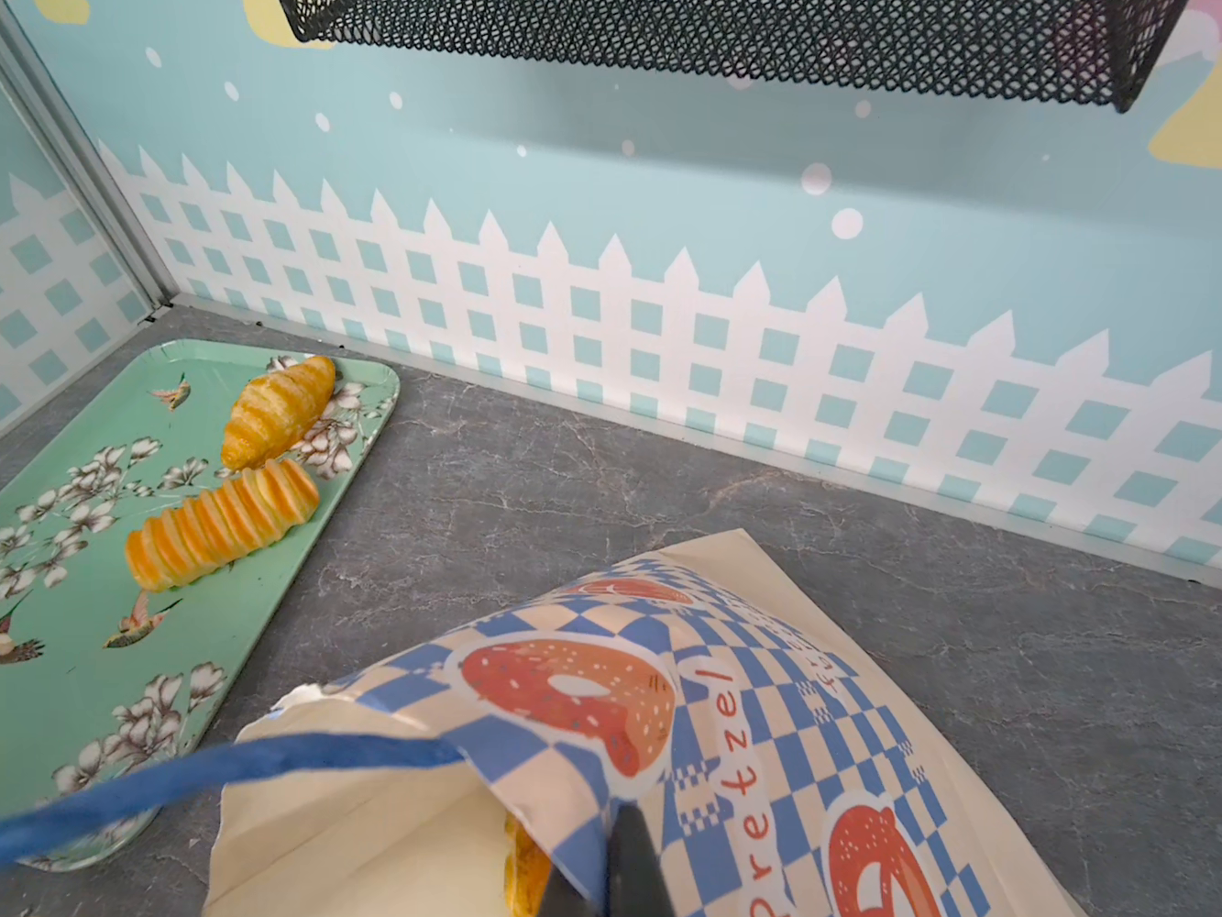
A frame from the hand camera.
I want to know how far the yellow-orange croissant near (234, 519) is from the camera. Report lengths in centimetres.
around 49.7 cm
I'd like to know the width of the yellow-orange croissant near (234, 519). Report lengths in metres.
around 0.057 m
